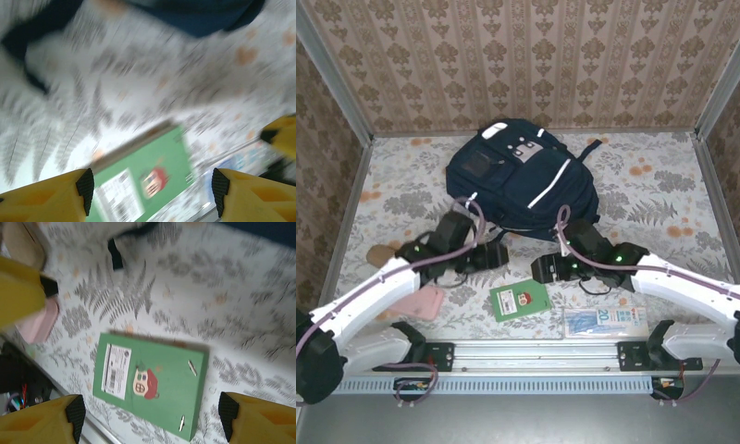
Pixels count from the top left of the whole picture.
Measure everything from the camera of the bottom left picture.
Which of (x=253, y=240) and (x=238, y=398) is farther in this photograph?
(x=253, y=240)

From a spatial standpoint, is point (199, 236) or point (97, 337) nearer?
point (199, 236)

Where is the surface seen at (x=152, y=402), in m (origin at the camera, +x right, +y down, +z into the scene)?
(0.003, 0.078, 0.203)

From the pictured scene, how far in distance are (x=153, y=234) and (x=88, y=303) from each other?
0.14m

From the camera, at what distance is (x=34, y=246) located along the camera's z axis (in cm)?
33.9

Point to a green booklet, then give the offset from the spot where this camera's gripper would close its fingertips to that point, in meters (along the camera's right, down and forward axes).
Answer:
[151,382], offset (0.001, 0.020, 0.111)

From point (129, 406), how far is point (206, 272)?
0.18m

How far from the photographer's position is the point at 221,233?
190mm

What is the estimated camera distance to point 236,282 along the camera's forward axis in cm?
18.1

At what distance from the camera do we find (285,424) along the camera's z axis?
0.06 meters

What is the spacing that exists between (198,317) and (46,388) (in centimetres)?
29.6

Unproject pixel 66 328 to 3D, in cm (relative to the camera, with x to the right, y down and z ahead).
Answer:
(-14.4, -0.8, 31.4)

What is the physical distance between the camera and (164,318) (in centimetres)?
22.0

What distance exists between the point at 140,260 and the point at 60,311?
0.18 meters

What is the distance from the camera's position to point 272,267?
0.543 feet

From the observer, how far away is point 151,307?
230 mm

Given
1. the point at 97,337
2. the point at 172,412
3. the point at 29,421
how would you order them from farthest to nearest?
the point at 97,337 > the point at 172,412 > the point at 29,421

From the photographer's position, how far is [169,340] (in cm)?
21.5
